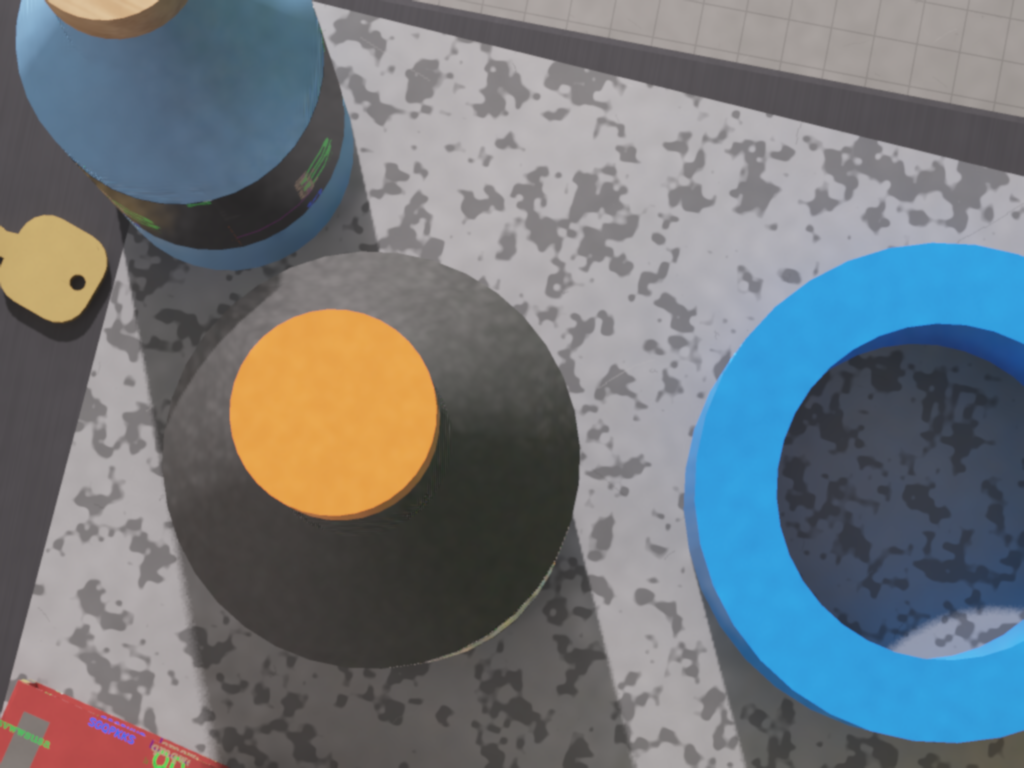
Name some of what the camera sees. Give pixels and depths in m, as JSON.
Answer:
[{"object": "bottle", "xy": [372, 461], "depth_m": 0.452}]

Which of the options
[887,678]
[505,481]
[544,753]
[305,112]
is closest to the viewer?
[505,481]

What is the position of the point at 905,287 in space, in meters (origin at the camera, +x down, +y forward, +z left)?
(-0.022, 0.709, -0.089)

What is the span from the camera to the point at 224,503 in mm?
539

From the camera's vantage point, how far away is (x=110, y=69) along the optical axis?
575 mm

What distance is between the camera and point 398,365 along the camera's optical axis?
1.488ft

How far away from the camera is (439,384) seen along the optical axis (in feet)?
1.70

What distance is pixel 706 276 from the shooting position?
29.82 inches

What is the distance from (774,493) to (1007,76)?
0.89m

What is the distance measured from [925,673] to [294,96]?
20.1cm

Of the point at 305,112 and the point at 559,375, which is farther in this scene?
the point at 305,112

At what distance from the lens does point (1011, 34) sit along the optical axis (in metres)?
1.56

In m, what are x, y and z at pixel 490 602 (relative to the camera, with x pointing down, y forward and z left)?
(0.039, 0.556, 0.004)

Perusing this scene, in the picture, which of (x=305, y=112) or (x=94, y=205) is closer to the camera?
(x=305, y=112)

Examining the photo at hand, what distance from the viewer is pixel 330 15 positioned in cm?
76.3

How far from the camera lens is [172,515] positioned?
566 millimetres

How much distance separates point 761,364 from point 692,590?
0.07m

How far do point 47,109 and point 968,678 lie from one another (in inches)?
9.61
